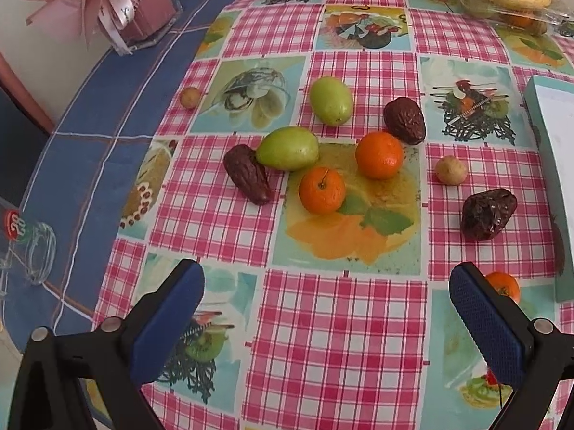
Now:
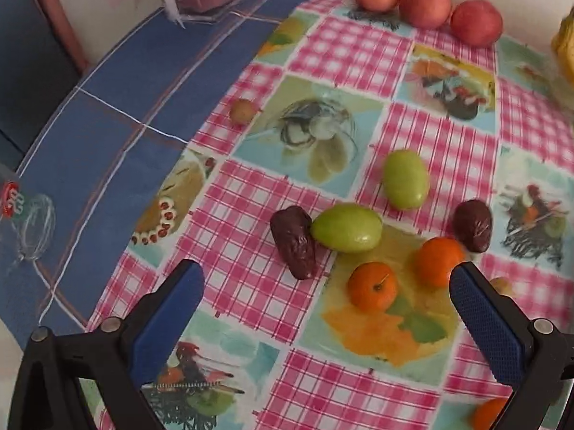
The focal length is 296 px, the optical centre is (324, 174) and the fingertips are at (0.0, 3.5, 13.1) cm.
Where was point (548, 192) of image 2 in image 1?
[480, 83]
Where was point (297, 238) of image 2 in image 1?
[245, 166]
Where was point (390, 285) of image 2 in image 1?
[334, 181]
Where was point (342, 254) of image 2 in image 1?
[291, 174]
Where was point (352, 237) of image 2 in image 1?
[288, 148]
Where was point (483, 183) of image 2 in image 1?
[410, 89]
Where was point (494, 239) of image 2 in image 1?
[433, 131]
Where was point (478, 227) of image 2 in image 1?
[406, 117]
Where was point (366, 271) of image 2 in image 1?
[310, 176]
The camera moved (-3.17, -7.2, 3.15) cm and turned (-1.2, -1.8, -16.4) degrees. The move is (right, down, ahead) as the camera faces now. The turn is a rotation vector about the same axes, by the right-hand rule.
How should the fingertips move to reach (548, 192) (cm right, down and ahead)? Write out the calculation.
Same point in image 1: (480, 83)
Lens distortion: too large to triangulate
Depth ≈ 24.5 cm
Right of the camera ≈ 23.6 cm
Down from the camera ≈ 1.9 cm
Offset = (right, down, depth) − fingertips = (23.6, 1.9, 24.5) − (0.0, 3.5, 13.1) = (23.6, -1.6, 11.4) cm
Would closing now pinch that exact spot? no
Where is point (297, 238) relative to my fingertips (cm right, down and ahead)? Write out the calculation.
Same point in image 1: (245, 166)
Lens distortion: small
Without the rotation = (245, 166) rotated by (1.2, 1.8, 16.4) degrees = (261, 139)
Parallax in y = 139 − 238 = -99 px
Pixels from centre = 139 − 174 = -35 px
Depth = (focal length × move down − pixels from centre × move ahead) ÷ parallax = (296 × (-7.2) − (-35) × 3.15) ÷ (-99) = (-2131.2 − (-110.25)) ÷ (-99) = -2020.95 ÷ (-99) = 20.4 cm
Right of the camera = (x − centre x) × depth ÷ focal length = (297 − 324) × 20.4 ÷ 296 = -1.9 cm
Down from the camera = (y − centre y) × depth ÷ focal length = (238 − 174) × 20.4 ÷ 296 = 4.4 cm
Offset = (right, down, depth) − fingertips = (-1.9, 4.4, 20.4) − (0.0, 3.5, 13.1) = (-1.9, 0.9, 7.3) cm
Would closing now pinch that exact spot? no
